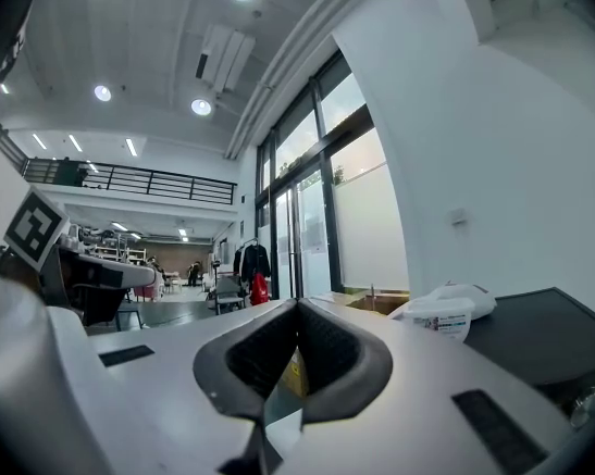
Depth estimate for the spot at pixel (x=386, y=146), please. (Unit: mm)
1073 millimetres
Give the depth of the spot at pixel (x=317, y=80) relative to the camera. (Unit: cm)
228.4 centimetres
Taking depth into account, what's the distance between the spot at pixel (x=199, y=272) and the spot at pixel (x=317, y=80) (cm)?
726.5 centimetres
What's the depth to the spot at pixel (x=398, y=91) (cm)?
90.5 centimetres
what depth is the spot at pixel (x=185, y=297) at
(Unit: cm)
432.5 centimetres
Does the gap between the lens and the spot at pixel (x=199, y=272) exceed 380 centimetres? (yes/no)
yes
